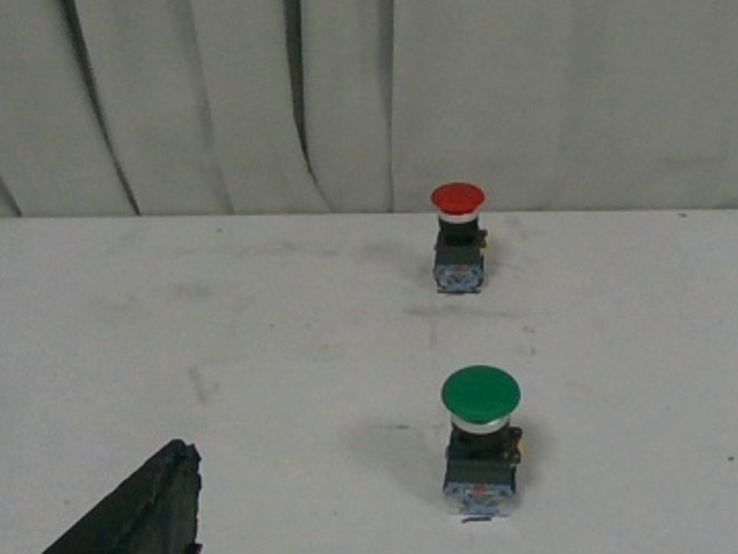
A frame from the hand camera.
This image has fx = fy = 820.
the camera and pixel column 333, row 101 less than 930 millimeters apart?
Yes.

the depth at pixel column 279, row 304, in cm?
Depth: 61.1 centimeters.

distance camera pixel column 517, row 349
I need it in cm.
It's about 54.2 centimeters away.

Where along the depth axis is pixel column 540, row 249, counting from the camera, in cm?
Estimated at 64.7 centimeters.

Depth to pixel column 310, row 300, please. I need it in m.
About 0.610 meters.

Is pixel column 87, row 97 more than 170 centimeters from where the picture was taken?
No.

